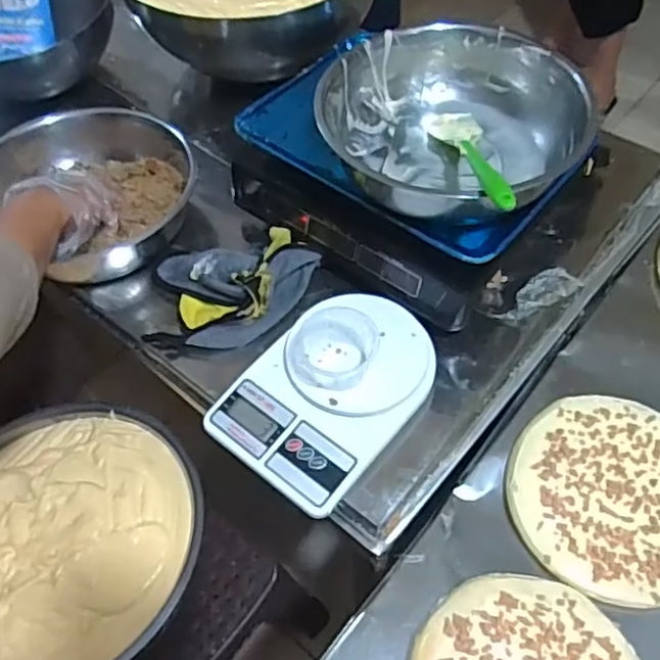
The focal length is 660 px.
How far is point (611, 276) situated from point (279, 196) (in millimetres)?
402

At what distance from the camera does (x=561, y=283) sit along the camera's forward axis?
71.2cm

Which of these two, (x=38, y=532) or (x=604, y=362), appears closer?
(x=604, y=362)

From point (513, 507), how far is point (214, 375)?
32.1 cm

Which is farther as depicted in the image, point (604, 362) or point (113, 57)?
point (113, 57)

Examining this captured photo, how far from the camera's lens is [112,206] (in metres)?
0.74

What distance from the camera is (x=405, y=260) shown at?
2.202 feet

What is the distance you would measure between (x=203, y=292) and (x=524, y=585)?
427 mm

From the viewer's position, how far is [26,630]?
767 mm

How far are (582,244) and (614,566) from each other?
356mm

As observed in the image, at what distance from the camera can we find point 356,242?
27.64 inches

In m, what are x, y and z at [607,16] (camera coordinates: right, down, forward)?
(0.761, -0.859, 1.818)

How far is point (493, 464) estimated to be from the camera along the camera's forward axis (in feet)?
2.21

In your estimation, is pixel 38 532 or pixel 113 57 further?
pixel 113 57

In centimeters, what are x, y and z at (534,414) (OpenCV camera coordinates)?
(21.5, 8.8, 69.5)

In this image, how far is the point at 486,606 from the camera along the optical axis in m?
0.57

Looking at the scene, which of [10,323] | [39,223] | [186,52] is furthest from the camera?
[186,52]

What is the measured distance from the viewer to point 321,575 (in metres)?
1.31

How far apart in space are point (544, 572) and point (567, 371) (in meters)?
0.22

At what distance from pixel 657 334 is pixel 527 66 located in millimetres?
337

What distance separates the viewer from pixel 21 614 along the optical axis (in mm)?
779

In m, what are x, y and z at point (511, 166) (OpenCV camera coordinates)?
(0.187, -0.169, 0.685)

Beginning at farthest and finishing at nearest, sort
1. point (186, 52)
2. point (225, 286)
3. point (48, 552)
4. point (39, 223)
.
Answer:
1. point (186, 52)
2. point (48, 552)
3. point (225, 286)
4. point (39, 223)
